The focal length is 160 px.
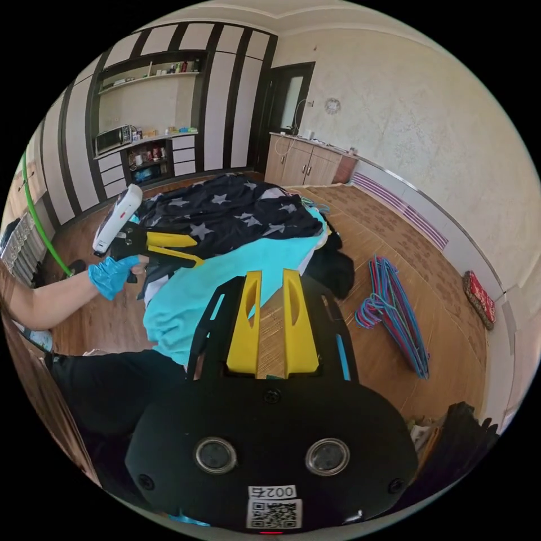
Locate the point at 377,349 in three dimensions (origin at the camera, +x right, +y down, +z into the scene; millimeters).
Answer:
(366, 267, 436)

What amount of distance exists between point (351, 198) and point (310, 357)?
5.847 feet

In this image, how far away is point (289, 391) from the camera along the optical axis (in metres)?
0.04

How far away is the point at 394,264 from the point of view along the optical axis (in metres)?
0.79

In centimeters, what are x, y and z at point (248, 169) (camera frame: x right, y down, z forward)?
(-58.5, -246.5, 330.6)

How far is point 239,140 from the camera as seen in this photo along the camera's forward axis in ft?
8.73

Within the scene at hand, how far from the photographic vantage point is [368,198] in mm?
1618

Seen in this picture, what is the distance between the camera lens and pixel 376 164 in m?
1.52

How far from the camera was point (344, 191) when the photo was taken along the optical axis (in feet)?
5.08

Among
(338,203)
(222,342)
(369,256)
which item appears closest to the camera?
(222,342)

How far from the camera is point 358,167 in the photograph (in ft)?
5.65

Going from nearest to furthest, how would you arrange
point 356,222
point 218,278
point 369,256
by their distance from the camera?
point 218,278 < point 369,256 < point 356,222

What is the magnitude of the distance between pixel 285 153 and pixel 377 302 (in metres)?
2.45

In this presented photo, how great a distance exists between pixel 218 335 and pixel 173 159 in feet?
11.69

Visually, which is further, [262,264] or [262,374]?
[262,264]

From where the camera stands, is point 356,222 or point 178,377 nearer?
point 178,377

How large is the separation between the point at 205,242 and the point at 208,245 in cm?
1.6

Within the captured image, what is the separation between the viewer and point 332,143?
1.83m

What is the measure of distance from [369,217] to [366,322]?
1117 millimetres

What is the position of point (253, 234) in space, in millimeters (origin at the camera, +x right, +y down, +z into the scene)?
(-64, -128, 528)

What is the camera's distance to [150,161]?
2091mm

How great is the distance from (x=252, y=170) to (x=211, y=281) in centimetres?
388.9

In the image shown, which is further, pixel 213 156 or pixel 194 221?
pixel 213 156
